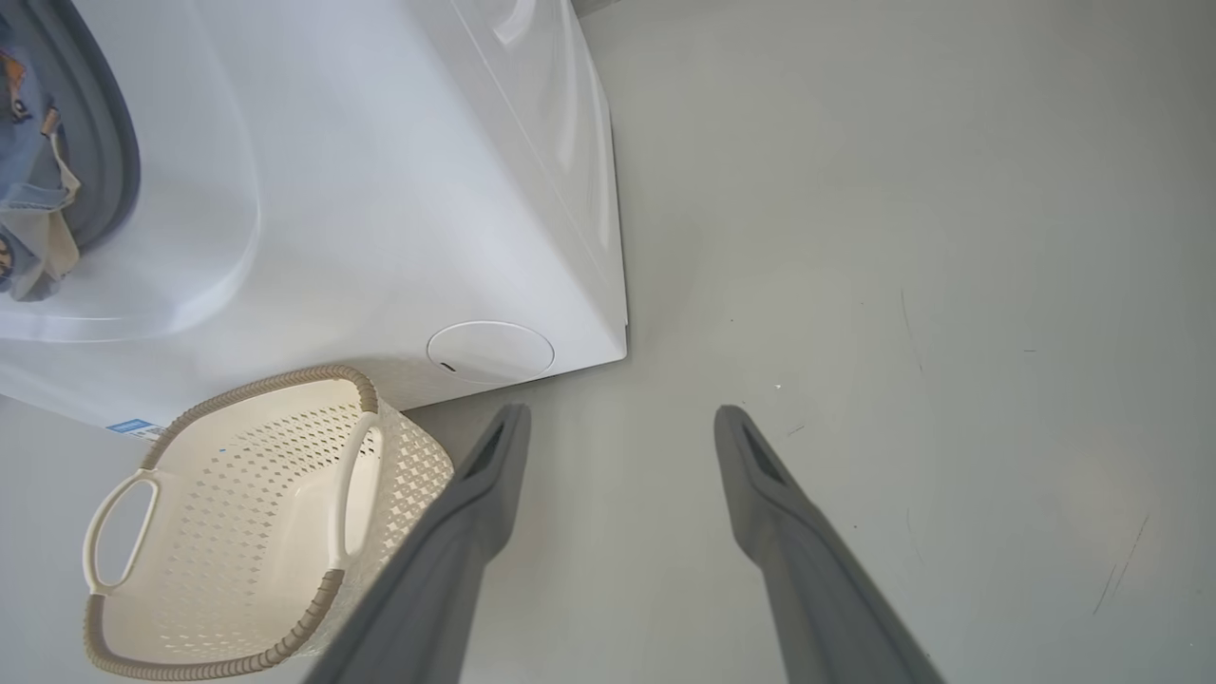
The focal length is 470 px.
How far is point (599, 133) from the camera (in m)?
0.53
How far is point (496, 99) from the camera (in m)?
0.25
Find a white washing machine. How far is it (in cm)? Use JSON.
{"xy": [379, 190], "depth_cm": 25.3}
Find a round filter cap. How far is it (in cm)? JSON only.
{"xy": [489, 351], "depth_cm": 41.2}
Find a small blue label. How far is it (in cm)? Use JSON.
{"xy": [129, 426], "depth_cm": 47.3}
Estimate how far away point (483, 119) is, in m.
0.23
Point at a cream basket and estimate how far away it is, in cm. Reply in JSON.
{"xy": [265, 386], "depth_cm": 41.2}
